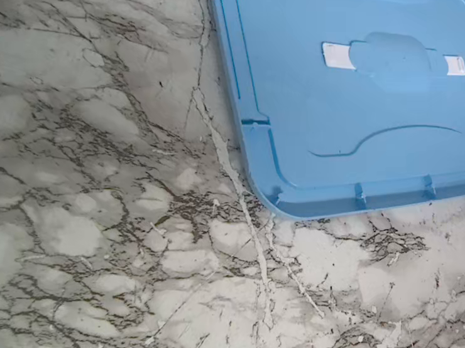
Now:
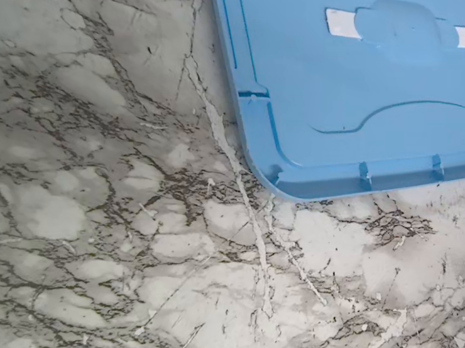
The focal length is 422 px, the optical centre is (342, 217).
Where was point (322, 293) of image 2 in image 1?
[319, 306]
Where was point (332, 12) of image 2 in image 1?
[328, 45]
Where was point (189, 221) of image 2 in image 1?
[196, 238]
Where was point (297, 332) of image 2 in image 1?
[296, 343]
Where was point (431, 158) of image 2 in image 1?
[423, 178]
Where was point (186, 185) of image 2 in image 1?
[193, 205]
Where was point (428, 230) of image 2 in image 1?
[421, 246]
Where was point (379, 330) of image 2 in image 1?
[375, 341]
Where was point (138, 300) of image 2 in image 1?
[148, 311]
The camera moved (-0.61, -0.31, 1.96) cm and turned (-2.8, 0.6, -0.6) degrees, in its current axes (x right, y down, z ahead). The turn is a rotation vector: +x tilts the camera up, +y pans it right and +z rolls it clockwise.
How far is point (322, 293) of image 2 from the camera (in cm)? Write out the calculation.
In image 1: (319, 306)
Lens distortion: small, but non-square pixels can throw off triangulation
Depth by eye ≈ 28.2 cm
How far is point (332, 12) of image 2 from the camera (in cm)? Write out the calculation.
In image 1: (328, 45)
Lens distortion: small, but non-square pixels can throw off triangulation
Depth by eye ≈ 31.3 cm
